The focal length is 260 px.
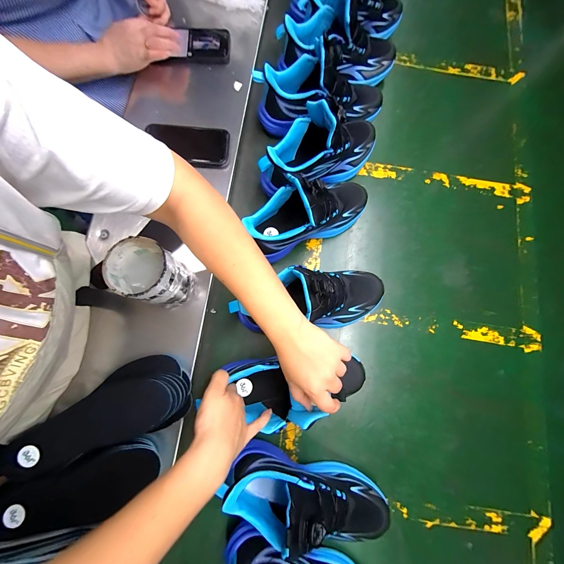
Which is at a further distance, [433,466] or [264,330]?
[433,466]

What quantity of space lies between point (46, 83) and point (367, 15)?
2.107 ft

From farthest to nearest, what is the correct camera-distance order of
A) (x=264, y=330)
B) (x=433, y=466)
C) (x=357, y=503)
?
(x=433, y=466) > (x=357, y=503) > (x=264, y=330)

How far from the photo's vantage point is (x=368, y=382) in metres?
0.462

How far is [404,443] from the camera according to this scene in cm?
43.9

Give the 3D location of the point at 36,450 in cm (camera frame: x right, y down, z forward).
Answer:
(-33.2, 22.8, 35.7)

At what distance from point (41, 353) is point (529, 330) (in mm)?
703

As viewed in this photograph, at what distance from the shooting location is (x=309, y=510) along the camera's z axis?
316 millimetres

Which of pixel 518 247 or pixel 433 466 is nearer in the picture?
pixel 433 466

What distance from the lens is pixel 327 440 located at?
0.439 m

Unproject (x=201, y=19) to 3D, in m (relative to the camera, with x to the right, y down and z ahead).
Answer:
(-0.192, -0.626, 0.628)

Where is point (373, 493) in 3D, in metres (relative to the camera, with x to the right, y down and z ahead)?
(0.134, 0.310, 0.386)

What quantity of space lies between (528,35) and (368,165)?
59.8cm

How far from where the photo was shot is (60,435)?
0.368m

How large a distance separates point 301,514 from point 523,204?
0.674 meters

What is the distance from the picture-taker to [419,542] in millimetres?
420

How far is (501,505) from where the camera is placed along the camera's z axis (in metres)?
0.424

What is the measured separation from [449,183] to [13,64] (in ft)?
2.093

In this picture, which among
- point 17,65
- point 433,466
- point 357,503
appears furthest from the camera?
point 433,466

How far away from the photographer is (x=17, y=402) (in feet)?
0.671

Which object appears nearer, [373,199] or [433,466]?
[433,466]

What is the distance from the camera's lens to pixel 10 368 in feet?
0.682

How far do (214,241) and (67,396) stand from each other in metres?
0.388
